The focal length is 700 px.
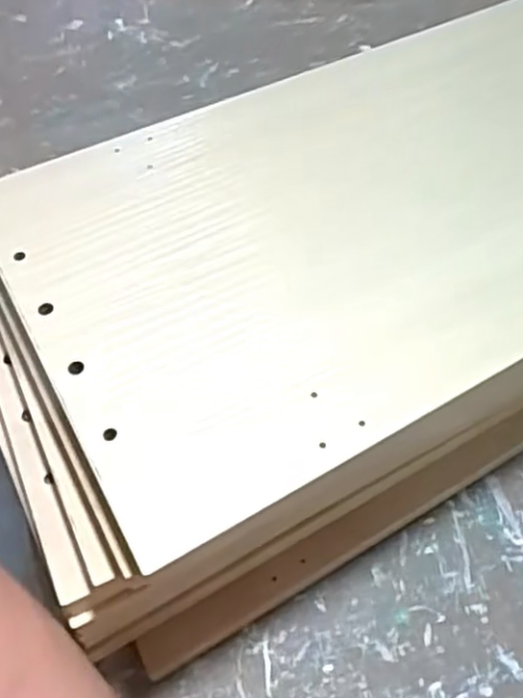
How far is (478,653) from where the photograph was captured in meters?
0.357

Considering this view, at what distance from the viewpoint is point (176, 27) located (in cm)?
66.1

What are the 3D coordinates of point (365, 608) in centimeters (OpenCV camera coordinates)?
(5.4, 13.2, 36.8)

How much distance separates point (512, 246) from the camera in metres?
0.291

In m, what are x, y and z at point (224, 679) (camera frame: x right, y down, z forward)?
(-0.017, 0.158, 0.351)

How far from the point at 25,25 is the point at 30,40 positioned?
1.57 inches

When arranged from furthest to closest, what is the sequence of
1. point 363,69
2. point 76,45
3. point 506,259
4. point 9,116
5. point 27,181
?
point 76,45 → point 9,116 → point 363,69 → point 27,181 → point 506,259

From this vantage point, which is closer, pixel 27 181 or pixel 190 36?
pixel 27 181

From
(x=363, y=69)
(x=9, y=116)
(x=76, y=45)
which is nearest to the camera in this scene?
(x=363, y=69)

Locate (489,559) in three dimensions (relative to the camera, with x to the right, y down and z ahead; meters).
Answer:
(0.123, 0.113, 0.382)

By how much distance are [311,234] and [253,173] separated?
46 mm

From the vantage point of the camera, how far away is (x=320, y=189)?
1.015 ft

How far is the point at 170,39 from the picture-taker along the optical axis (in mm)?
665

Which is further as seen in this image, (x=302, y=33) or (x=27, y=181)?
(x=302, y=33)

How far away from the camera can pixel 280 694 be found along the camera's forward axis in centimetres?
34.7

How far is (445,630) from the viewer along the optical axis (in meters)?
0.363

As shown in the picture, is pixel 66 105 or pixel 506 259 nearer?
pixel 506 259

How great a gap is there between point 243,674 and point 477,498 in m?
0.157

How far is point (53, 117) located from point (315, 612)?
0.464m

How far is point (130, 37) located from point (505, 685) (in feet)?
2.065

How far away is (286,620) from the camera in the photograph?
1.195ft

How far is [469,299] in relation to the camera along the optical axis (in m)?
0.282

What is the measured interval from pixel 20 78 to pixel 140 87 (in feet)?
0.359
